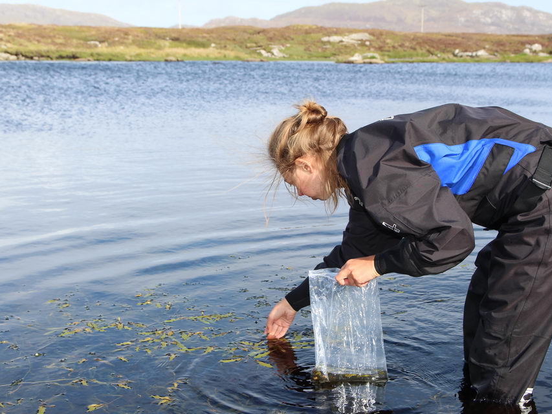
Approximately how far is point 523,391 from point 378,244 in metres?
1.17

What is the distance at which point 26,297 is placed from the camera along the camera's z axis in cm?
577

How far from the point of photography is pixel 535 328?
3.30m

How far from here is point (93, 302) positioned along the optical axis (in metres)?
5.68

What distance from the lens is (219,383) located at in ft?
13.9

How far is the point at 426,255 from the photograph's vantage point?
119 inches

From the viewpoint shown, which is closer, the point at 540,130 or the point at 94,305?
the point at 540,130

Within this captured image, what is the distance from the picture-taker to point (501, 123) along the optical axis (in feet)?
10.4

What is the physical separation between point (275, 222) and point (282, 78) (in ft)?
106

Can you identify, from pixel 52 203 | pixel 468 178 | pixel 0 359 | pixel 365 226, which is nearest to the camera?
pixel 468 178

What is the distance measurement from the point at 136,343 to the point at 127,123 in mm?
14077

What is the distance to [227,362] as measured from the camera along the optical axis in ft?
14.9

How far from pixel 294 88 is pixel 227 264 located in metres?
25.7

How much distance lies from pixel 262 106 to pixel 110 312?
712 inches

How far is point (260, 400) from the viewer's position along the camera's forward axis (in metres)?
4.03

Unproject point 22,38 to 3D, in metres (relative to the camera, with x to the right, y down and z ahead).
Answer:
(-29.61, -19.69, 72.81)

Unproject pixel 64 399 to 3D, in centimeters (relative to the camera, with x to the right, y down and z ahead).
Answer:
(-137, 124, 402)

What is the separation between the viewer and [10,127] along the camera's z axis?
16838 millimetres

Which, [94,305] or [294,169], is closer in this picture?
[294,169]

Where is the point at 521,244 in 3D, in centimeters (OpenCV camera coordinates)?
(129, 20, 320)

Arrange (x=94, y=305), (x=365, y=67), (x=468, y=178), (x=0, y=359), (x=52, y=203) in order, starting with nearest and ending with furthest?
(x=468, y=178) → (x=0, y=359) → (x=94, y=305) → (x=52, y=203) → (x=365, y=67)

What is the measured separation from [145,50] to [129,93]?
151ft

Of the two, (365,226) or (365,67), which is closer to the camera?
(365,226)
